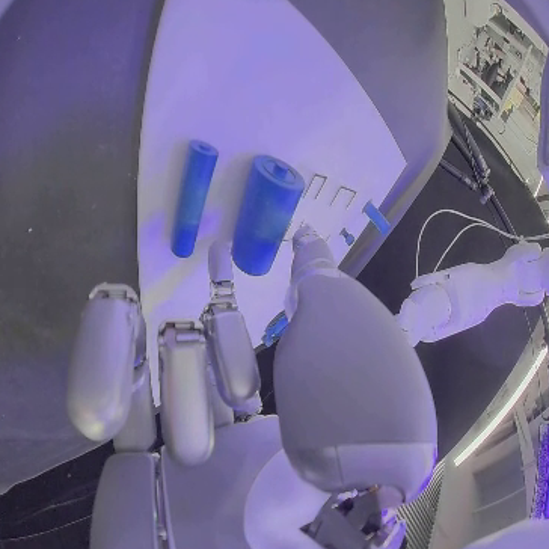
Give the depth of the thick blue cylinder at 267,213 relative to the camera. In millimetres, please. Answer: The camera is 111 millimetres from the thick blue cylinder at 267,213.
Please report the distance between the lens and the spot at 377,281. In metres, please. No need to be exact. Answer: Looks like 0.77 metres.
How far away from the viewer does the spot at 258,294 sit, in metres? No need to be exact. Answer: Roughly 0.24 metres.
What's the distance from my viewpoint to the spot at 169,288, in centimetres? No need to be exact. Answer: Roughly 13 centimetres from the viewpoint.
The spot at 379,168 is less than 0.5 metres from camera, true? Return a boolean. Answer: True
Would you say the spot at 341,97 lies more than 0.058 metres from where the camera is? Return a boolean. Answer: True
